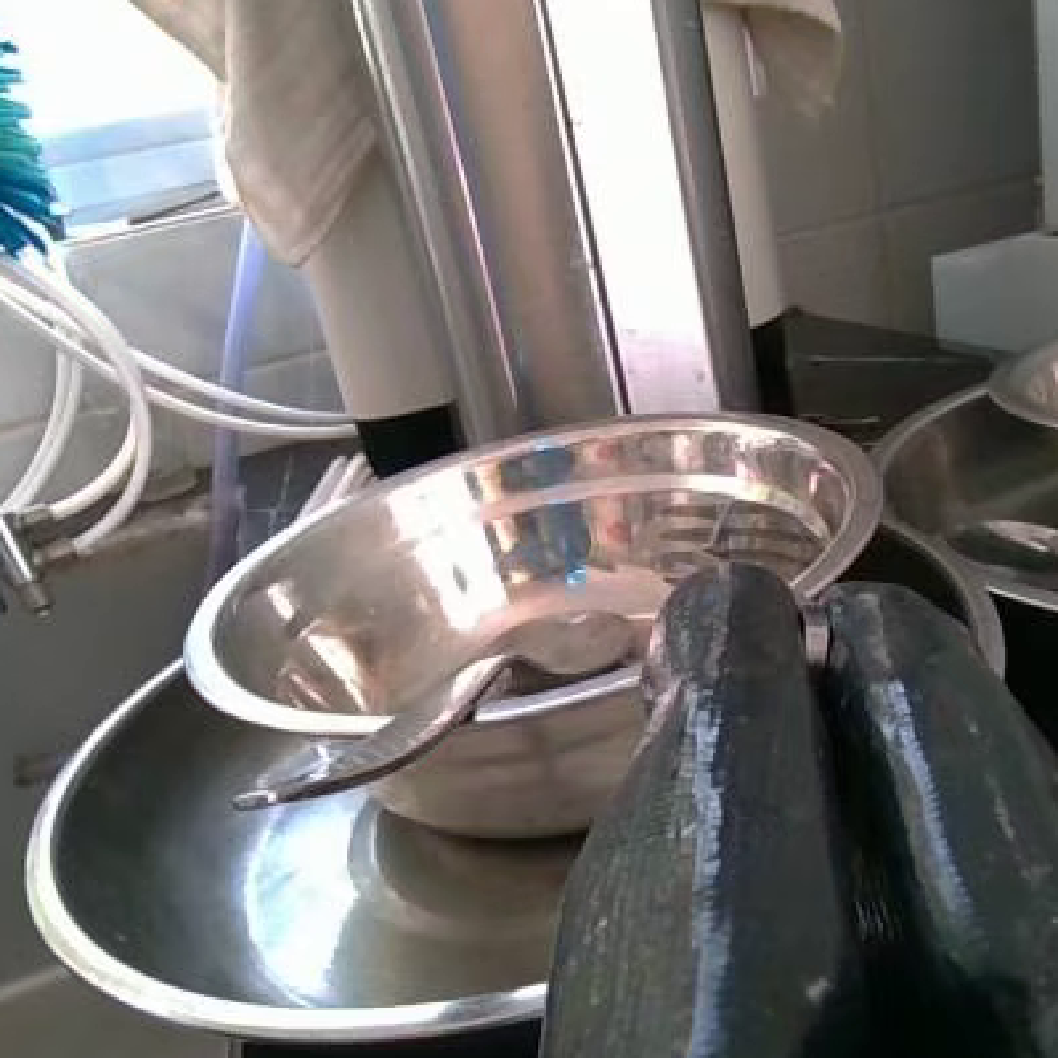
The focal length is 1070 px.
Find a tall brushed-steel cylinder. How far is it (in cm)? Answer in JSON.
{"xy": [539, 72], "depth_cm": 32.0}
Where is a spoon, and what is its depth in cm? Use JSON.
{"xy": [1035, 555], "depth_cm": 27.2}
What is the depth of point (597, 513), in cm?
25.2
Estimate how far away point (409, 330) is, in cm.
44.5
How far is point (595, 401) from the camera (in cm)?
35.9
